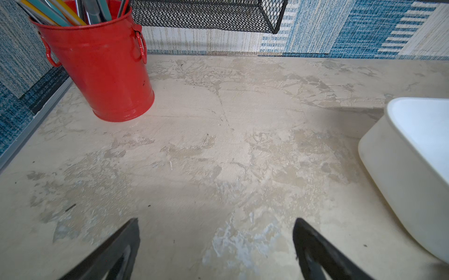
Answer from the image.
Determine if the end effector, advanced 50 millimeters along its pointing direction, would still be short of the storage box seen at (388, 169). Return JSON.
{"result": true}
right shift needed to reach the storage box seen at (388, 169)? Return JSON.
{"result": true}
